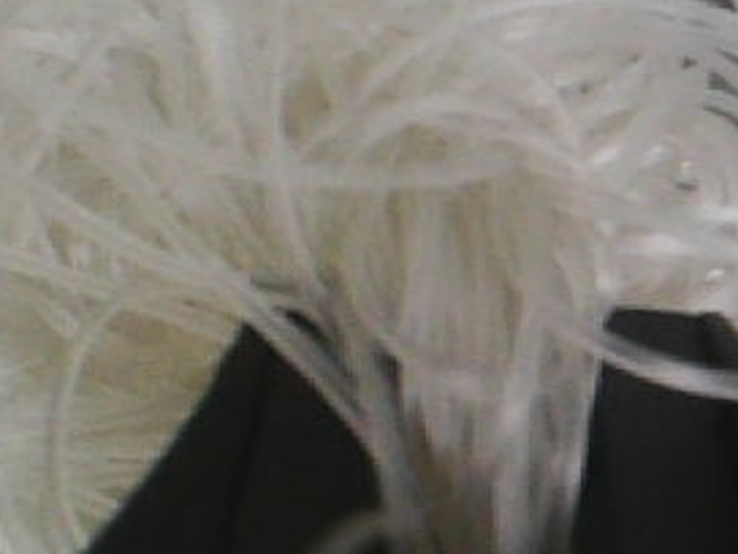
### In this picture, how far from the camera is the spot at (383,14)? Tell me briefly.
It's roughly 129 millimetres from the lens.

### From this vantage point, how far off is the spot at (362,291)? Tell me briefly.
It's 110 millimetres away.

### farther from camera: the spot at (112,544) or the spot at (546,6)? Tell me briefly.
It would be the spot at (546,6).

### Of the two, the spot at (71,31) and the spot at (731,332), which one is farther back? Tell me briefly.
Farther: the spot at (71,31)

